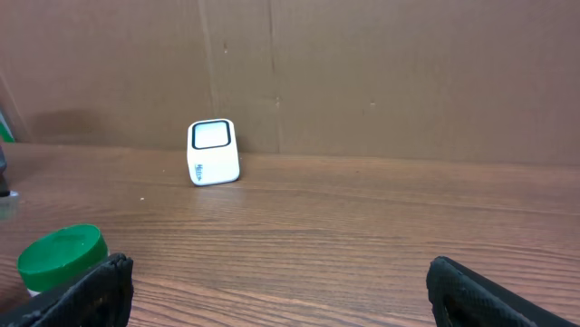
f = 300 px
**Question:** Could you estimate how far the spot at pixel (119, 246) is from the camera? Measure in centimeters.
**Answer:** 39.7 centimeters

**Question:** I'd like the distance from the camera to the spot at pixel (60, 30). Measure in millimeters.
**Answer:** 670 millimeters

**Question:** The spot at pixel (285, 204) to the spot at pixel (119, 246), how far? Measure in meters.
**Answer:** 0.242 meters

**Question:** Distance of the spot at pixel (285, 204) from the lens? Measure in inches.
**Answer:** 18.5 inches

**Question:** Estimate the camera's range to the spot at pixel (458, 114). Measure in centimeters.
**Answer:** 54.4 centimeters

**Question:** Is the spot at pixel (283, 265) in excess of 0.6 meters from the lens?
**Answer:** nope

